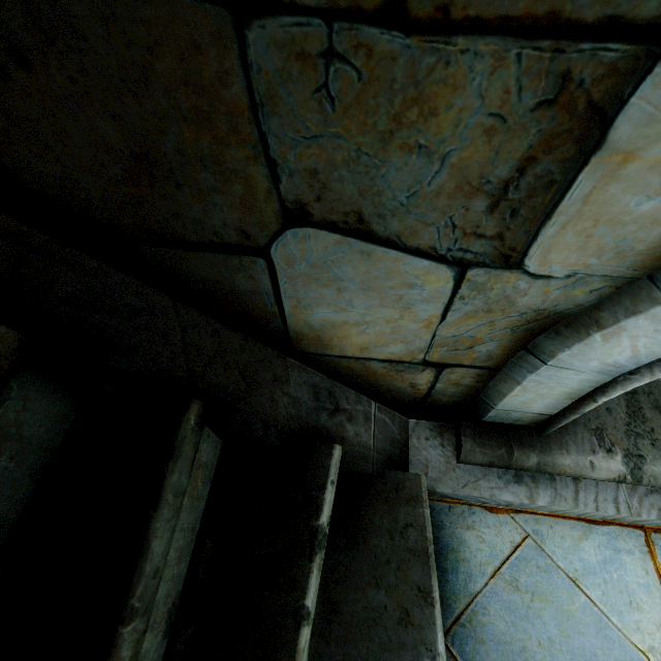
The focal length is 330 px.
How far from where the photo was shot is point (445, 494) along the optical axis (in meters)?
1.29

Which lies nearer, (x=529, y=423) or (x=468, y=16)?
(x=468, y=16)

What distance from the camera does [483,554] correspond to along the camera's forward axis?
127 centimetres

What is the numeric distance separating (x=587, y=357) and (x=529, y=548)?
85cm

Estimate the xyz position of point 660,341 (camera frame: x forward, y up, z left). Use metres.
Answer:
(0.81, -0.03, -0.80)

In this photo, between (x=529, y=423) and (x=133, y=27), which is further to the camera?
(x=529, y=423)

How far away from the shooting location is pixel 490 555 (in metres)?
1.26

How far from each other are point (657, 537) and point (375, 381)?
125 cm

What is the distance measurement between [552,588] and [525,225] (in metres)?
1.34

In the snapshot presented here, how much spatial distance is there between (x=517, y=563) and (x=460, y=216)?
52.6 inches

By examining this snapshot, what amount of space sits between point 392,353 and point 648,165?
0.73m

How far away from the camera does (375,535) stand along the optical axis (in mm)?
1096

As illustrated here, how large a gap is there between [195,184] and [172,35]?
0.77ft

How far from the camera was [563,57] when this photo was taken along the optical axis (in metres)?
0.43

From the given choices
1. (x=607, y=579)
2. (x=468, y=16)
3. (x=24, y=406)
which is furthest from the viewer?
(x=607, y=579)

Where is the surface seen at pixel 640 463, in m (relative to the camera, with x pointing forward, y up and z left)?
(1.26, -0.51, -1.18)

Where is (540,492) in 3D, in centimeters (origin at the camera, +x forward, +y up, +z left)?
(125, -61, -79)

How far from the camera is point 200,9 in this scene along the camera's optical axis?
0.44 metres

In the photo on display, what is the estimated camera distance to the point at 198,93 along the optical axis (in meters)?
0.52

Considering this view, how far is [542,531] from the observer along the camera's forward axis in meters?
1.30

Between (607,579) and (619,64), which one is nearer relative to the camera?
(619,64)

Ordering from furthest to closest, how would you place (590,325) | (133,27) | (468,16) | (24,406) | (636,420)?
(636,420)
(590,325)
(24,406)
(133,27)
(468,16)

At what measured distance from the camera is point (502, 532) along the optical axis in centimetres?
130
